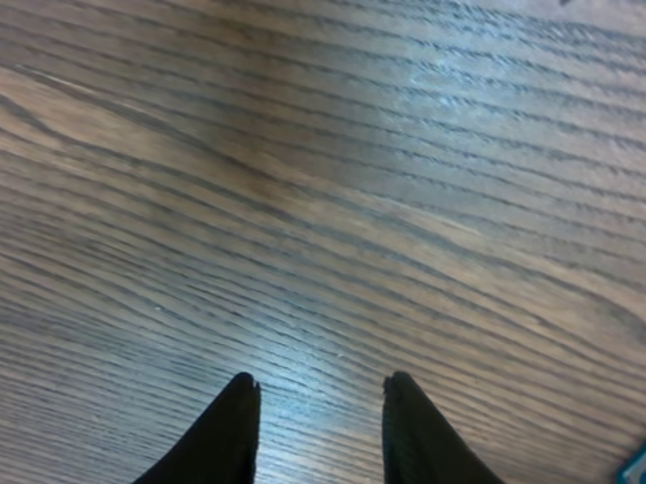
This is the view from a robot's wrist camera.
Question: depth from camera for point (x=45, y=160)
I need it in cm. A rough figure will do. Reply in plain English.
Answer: Looking through the camera, point (x=45, y=160) is about 12 cm away.

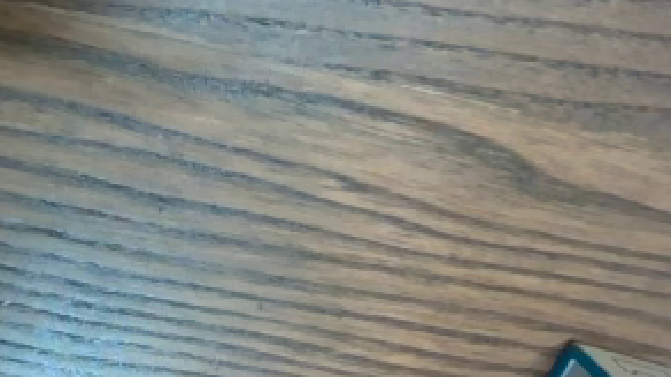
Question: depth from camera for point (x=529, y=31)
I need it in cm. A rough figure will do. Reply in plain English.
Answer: Looking through the camera, point (x=529, y=31) is about 14 cm away.

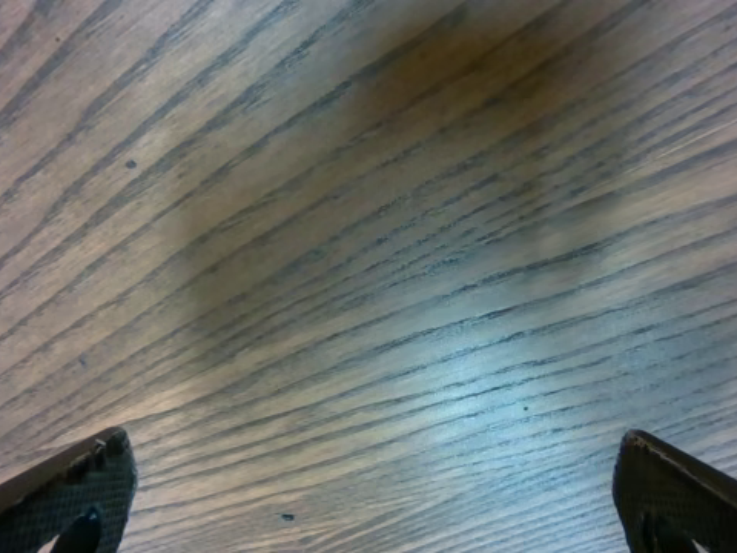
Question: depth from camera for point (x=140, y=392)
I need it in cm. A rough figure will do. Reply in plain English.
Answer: Looking through the camera, point (x=140, y=392) is about 15 cm away.

